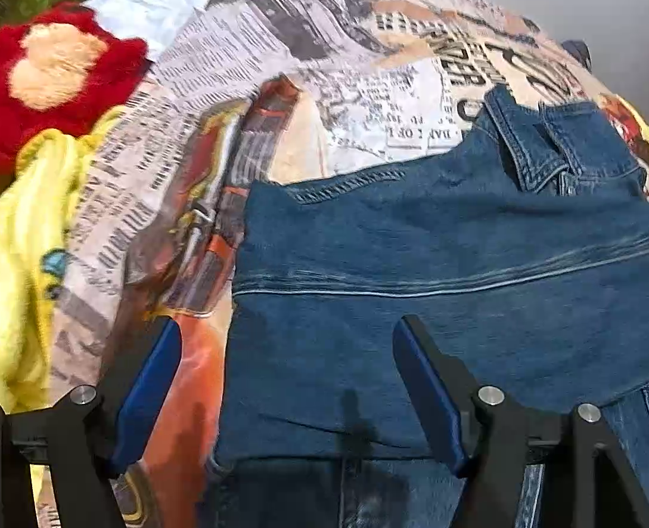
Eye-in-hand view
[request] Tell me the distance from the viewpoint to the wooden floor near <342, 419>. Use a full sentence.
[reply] I can't answer that: there isn't a wooden floor in the photo.
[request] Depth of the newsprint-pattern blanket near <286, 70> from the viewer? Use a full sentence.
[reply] In camera coordinates, the newsprint-pattern blanket near <286, 70> has a depth of 13.9 inches.
